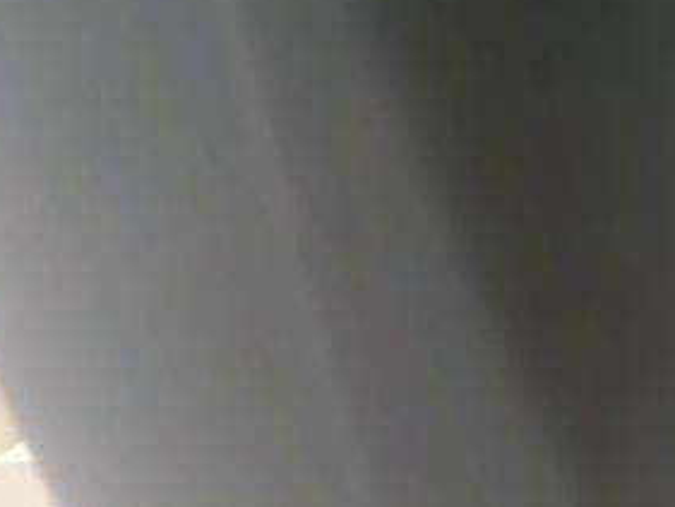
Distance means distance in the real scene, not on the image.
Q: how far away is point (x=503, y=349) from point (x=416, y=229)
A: 0.8 centimeters
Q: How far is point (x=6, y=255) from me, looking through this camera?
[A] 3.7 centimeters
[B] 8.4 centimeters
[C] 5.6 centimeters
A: C
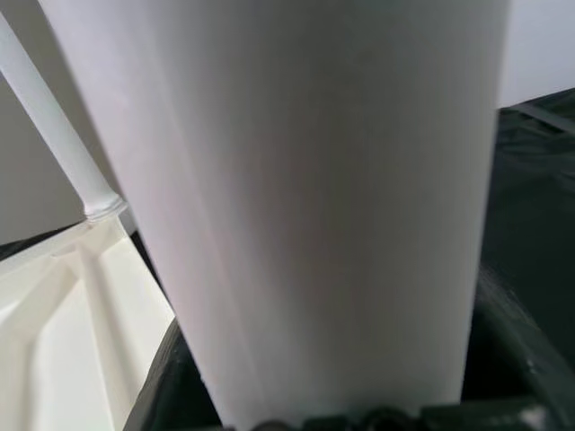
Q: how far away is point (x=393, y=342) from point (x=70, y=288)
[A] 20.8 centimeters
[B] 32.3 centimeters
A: B
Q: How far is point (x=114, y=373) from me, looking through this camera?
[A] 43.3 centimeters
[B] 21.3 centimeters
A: B
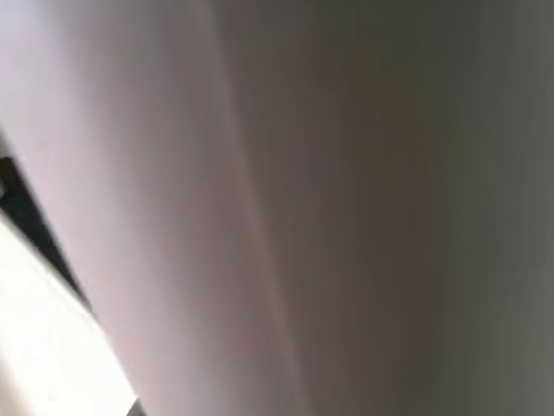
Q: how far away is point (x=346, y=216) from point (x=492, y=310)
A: 1.7 centimeters
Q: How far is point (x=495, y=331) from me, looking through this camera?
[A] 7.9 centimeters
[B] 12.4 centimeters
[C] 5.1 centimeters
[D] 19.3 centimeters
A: C
